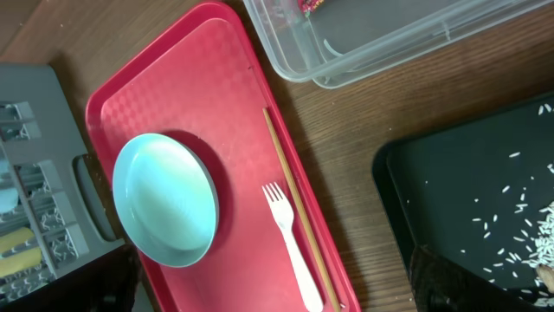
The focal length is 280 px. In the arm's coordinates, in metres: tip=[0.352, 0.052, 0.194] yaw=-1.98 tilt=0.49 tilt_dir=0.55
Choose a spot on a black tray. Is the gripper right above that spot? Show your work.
Black tray: pixel (456, 159)
Spot straight below the gripper: (357, 161)
Gap right in the picture ≈ 0.083 m
Gap up in the picture ≈ 0.009 m
Picture right, in the arm's axes = (cos(yaw), sin(yaw)) = (cos(-1.98), sin(-1.98)) = (-0.398, -0.917)
Picture up, in the arm's axes = (-sin(yaw), cos(yaw)) = (0.917, -0.398)
Move = gap right × picture right + gap up × picture up = 0.083 × (-0.398, -0.917) + 0.009 × (0.917, -0.398) = (-0.025, -0.080) m
New position = tip + move = (0.352, 0.052) + (-0.025, -0.080) = (0.327, -0.028) m
Distance to move = √((-0.025)² + (-0.080)²) = 0.084 m
Lined up (within 0.02 m)? 0.084 ≥ 0.02, so no
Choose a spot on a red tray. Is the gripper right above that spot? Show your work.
Red tray: pixel (189, 94)
Spot straight below the gripper: (357, 161)
Gap right in the picture ≈ -0.207 m
Gap up in the picture ≈ 0.070 m
Picture right, in the arm's axes = (cos(yaw), sin(yaw)) = (cos(-1.98), sin(-1.98)) = (-0.398, -0.917)
Picture up, in the arm's axes = (-sin(yaw), cos(yaw)) = (0.917, -0.398)
Move = gap right × picture right + gap up × picture up = -0.207 × (-0.398, -0.917) + 0.070 × (0.917, -0.398) = (0.147, 0.162) m
New position = tip + move = (0.352, 0.052) + (0.147, 0.162) = (0.499, 0.214) m
Distance to move = √(0.147² + 0.162²) = 0.219 m
Lined up (within 0.02 m)? 0.219 ≥ 0.02, so no
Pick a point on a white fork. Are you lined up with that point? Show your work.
White fork: pixel (280, 204)
Spot straight below the gripper: (357, 161)
Gap right in the picture ≈ -0.081 m
Gap up in the picture ≈ -0.055 m
Picture right, in the arm's axes = (cos(yaw), sin(yaw)) = (cos(-1.98), sin(-1.98)) = (-0.398, -0.917)
Picture up, in the arm's axes = (-sin(yaw), cos(yaw)) = (0.917, -0.398)
Move = gap right × picture right + gap up × picture up = -0.081 × (-0.398, -0.917) + (-0.055) × (0.917, -0.398) = (-0.018, 0.096) m
New position = tip + move = (0.352, 0.052) + (-0.018, 0.096) = (0.334, 0.148) m
Distance to move = √((-0.018)² + 0.096²) = 0.098 m
Lined up (within 0.02 m)? 0.098 ≥ 0.02, so no
